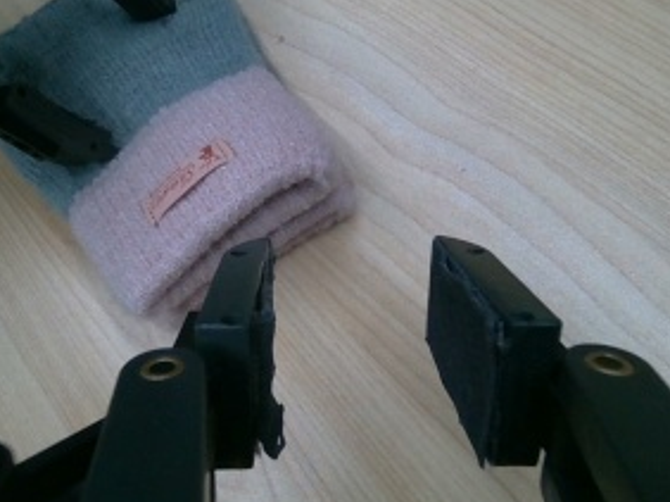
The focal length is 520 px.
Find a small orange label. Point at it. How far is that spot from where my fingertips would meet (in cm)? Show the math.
Where the fingertips would meet: pixel (348, 272), depth ≈ 11.2 cm
Small orange label: pixel (215, 153), depth ≈ 15.8 cm
Forward = object depth - fingertip depth = 15.8 - 11.2 = 4.6 cm
Right of the fingertips ≈ -3.7 cm
Down from the fingertips ≈ -3.4 cm
Distance = √(forward² + right² + down²) = √(4.6² + (-3.7)² + (-3.4)²) = 6.8 cm
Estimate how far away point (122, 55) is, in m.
0.199
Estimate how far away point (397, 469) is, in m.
0.151
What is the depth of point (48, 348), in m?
0.182
